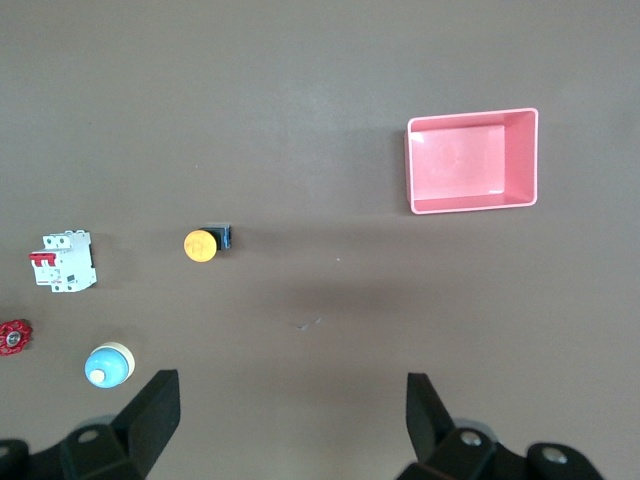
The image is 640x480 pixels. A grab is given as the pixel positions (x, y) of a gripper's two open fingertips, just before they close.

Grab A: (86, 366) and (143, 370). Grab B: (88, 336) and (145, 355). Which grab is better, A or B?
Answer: A

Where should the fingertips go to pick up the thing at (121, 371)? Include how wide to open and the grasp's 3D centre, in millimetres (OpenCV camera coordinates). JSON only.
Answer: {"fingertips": [[93, 342], [132, 381]], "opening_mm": 82, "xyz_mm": [-312, 180, 573]}

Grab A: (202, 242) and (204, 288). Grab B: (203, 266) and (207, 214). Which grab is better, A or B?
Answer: B

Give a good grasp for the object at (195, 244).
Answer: [[195, 221], [220, 261]]

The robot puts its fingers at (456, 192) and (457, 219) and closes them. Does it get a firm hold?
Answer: Yes

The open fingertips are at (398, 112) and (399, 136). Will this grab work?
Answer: No

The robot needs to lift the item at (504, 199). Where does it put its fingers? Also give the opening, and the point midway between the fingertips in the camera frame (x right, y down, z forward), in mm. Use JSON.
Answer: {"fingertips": [[463, 107], [464, 131]], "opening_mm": 28, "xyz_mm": [168, -145, 458]}

